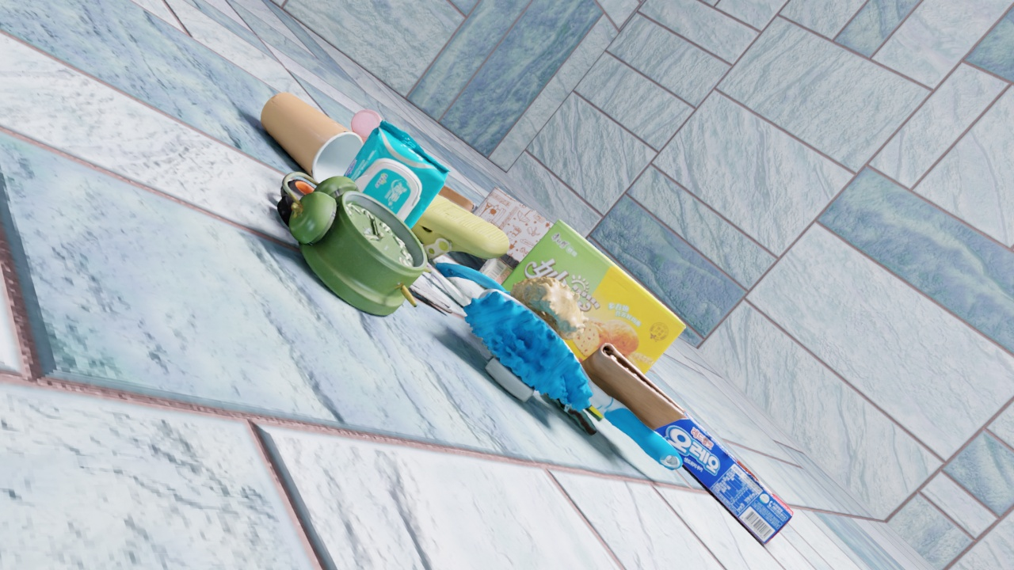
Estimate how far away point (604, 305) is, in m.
0.89
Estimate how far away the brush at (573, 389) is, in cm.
77.4
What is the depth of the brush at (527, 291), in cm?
85.6
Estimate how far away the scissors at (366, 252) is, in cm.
75.3
